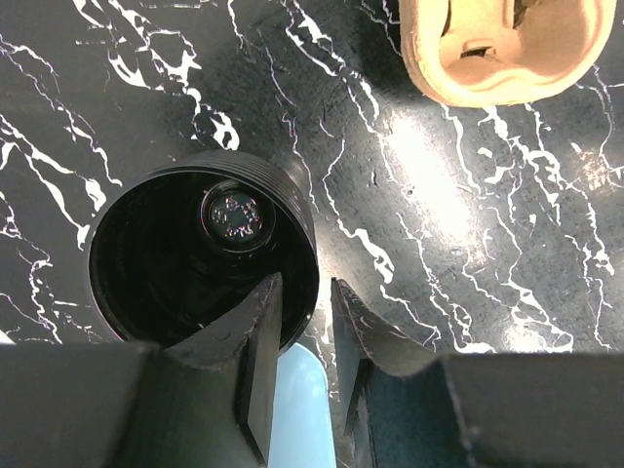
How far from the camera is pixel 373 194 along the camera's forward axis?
0.29m

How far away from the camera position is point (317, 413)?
0.864 feet

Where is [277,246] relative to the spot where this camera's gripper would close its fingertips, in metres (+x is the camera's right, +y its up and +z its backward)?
(-0.022, 0.014, -0.103)

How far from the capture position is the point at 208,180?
0.25m

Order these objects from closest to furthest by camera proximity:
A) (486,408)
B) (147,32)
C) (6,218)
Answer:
(486,408)
(147,32)
(6,218)

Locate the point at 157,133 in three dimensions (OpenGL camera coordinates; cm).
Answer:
(-11.0, 7.4, -26.8)

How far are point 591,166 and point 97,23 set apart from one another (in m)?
0.37

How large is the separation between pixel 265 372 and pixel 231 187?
17.4cm

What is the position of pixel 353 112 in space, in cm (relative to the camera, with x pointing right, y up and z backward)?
(2.8, 8.9, -26.9)

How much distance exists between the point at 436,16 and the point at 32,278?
33.5 cm

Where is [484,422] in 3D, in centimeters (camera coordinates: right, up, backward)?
(1.4, -1.5, -3.1)

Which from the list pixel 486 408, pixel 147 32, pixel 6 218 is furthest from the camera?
pixel 6 218

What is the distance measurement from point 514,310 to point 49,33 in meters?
0.40

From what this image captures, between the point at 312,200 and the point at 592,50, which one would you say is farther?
the point at 312,200

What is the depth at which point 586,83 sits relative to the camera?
0.883ft

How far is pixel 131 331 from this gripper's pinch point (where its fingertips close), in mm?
81

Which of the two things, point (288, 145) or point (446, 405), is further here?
point (288, 145)

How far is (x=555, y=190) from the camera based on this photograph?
292 millimetres

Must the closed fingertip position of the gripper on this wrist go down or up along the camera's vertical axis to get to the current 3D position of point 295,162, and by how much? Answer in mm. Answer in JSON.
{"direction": "up", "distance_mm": 74}

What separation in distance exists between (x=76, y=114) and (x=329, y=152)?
17.8cm

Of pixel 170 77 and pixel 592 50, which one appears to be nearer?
pixel 592 50

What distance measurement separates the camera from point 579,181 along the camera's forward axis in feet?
0.95

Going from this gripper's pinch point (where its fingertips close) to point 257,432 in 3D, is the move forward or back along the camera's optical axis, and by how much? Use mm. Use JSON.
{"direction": "back", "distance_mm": 64}

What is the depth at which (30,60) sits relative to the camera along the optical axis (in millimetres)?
251

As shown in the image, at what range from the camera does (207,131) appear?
0.27 metres

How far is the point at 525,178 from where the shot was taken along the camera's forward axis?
288mm

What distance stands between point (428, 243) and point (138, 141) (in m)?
0.23
